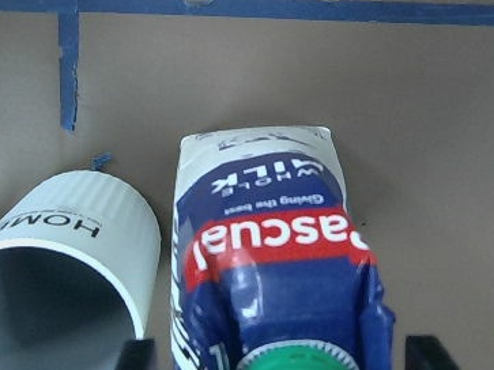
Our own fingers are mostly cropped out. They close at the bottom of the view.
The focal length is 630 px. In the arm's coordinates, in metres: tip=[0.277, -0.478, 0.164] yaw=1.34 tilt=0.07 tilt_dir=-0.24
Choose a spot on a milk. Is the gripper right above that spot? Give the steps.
Milk: pixel (266, 207)
Going straight down, the gripper lands at: (279, 367)
Error right in the image: about -0.003 m
Error up in the image: about 0.037 m
Image right, in the arm's axes = (cos(yaw), sin(yaw)) = (cos(1.34), sin(1.34)) = (0.229, 0.973)
Image up, in the arm's axes = (-sin(yaw), cos(yaw)) = (-0.973, 0.229)
Move = error right * image right + error up * image up = -0.003 * (0.229, 0.973) + 0.037 * (-0.973, 0.229) = (-0.037, 0.006) m
Goal = tip + move = (0.277, -0.478) + (-0.037, 0.006) = (0.240, -0.472) m
Distance to move = sqrt((-0.037)^2 + 0.006^2) = 0.037 m
Lined up (within 0.02 m)? 0.037 >= 0.02, so no
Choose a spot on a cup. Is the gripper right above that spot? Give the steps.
Cup: pixel (52, 290)
Going straight down, the gripper lands at: (279, 367)
Error right in the image: about -0.107 m
Error up in the image: about -0.050 m, after correcting for the viewing angle (in raw pixels, the point is above the landing spot)
Image right, in the arm's axes = (cos(yaw), sin(yaw)) = (cos(1.34), sin(1.34)) = (0.229, 0.973)
Image up, in the arm's axes = (-sin(yaw), cos(yaw)) = (-0.973, 0.229)
Move = error right * image right + error up * image up = -0.107 * (0.229, 0.973) + (-0.050) * (-0.973, 0.229) = (0.024, -0.116) m
Goal = tip + move = (0.277, -0.478) + (0.024, -0.116) = (0.301, -0.594) m
Distance to move = sqrt(0.024^2 + (-0.116)^2) = 0.118 m
Lined up (within 0.02 m)? 0.118 >= 0.02, so no
